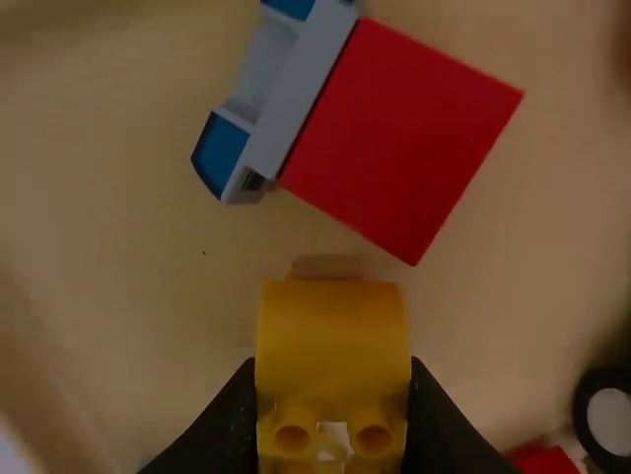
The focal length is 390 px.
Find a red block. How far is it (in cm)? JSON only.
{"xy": [406, 122], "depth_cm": 6.5}
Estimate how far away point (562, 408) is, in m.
0.122
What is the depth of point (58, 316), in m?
0.101
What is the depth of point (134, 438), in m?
0.115
